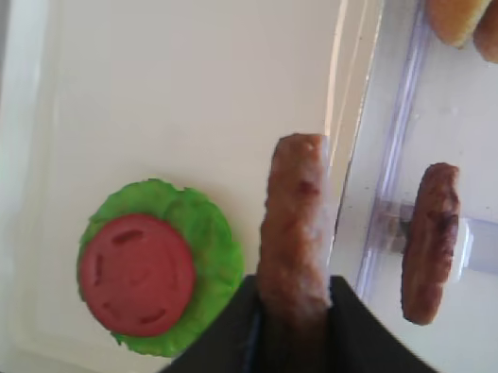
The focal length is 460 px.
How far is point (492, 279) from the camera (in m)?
0.308
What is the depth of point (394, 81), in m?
0.306
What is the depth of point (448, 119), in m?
0.303
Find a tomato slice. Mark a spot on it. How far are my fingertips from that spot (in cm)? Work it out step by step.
Where the fingertips would meet: at (293, 306), depth ≈ 12.2 cm
Tomato slice: at (137, 271), depth ≈ 31.6 cm
Forward = object depth - fingertip depth = 31.6 - 12.2 = 19.4 cm
Right of the fingertips ≈ -10.7 cm
Down from the fingertips ≈ 1.5 cm
Total distance = √(forward² + right² + down²) = √(19.4² + (-10.7)² + 1.5²) = 22.2 cm
